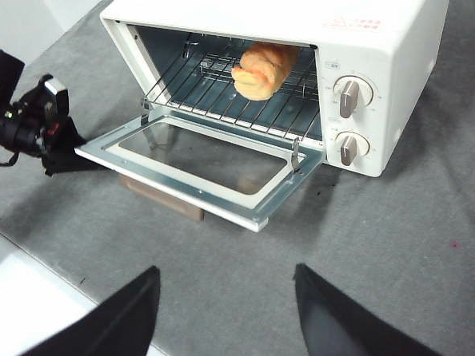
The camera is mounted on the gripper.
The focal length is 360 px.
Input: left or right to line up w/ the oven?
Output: right
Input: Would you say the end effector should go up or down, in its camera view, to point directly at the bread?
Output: up
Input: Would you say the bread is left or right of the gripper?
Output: right
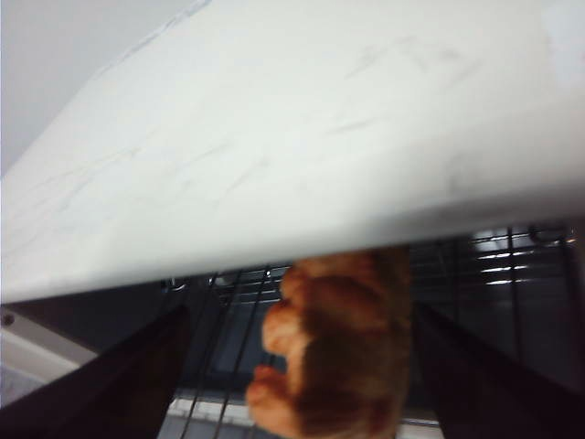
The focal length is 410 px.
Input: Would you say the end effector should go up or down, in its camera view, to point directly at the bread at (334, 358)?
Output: down
